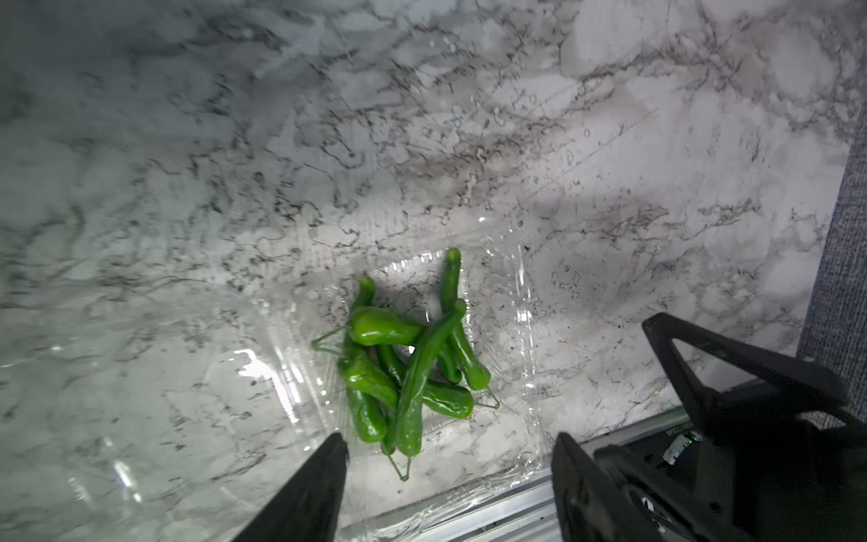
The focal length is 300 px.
The gripped pepper at column 422, row 360 is positioned to the gripper's left.
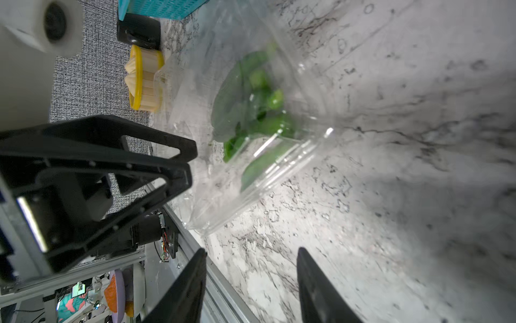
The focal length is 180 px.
The teal basket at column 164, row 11 is positioned to the gripper's left.
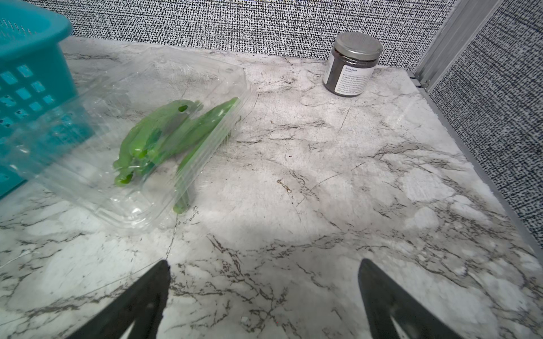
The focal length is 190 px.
The container at column 357, row 50 is positioned to the gripper's right.
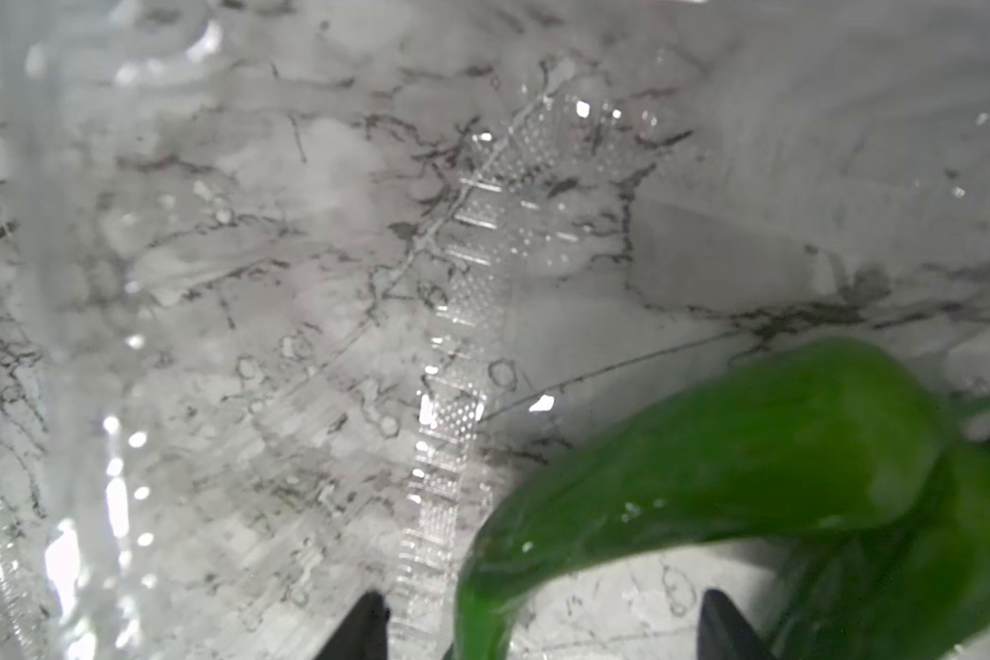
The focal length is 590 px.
The gripped pepper at column 809, row 444 is positioned to the gripper's right.
